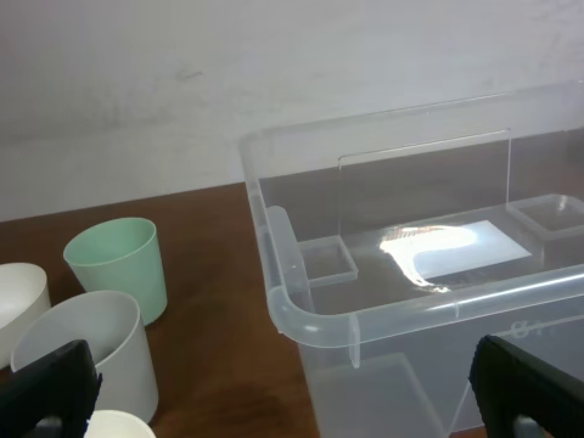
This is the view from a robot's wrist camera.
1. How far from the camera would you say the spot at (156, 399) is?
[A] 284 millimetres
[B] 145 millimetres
A
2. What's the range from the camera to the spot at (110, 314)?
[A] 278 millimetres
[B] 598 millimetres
A
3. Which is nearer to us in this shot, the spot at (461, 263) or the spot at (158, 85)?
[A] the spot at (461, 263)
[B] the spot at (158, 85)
A
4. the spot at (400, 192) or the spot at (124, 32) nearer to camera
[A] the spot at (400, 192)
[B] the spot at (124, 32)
A
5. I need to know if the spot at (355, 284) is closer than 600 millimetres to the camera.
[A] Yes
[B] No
A
